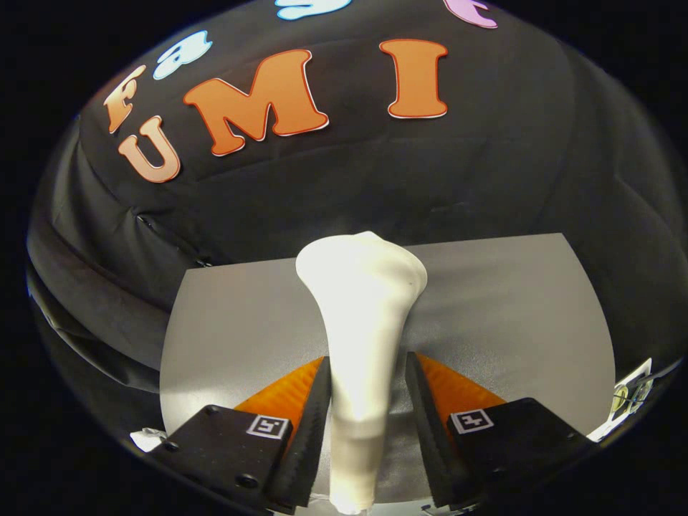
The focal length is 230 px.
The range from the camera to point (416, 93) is 49.1 centimetres.
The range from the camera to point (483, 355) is 17.7 centimetres.
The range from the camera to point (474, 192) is 77.3 centimetres.
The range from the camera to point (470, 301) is 21.6 centimetres.
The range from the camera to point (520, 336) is 17.8 centimetres.
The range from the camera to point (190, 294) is 28.9 centimetres.
